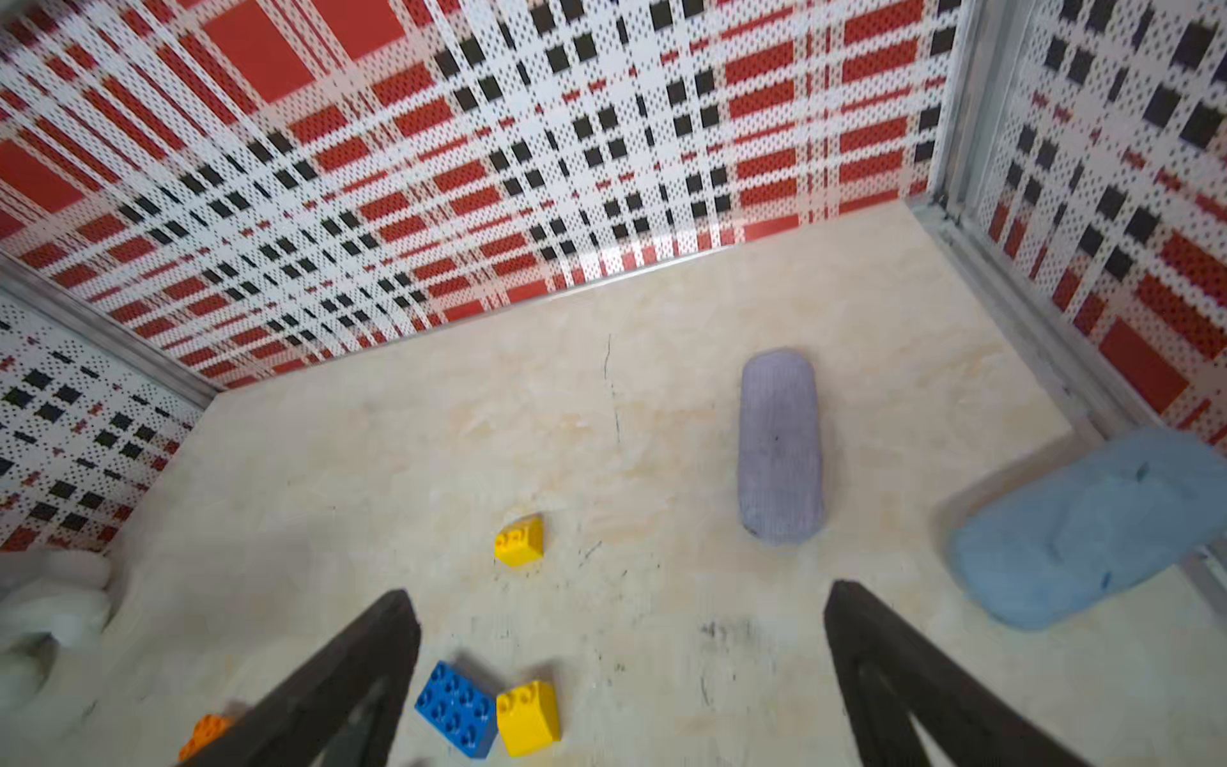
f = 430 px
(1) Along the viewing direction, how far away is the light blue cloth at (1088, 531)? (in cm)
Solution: 24.5 centimeters
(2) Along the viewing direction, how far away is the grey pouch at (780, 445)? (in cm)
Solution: 32.9 centimeters
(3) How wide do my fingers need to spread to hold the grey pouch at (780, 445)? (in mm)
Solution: 62 millimeters
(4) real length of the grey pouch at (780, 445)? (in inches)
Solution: 6.3 inches
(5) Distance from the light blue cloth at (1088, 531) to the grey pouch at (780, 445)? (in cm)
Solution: 17.0 centimeters
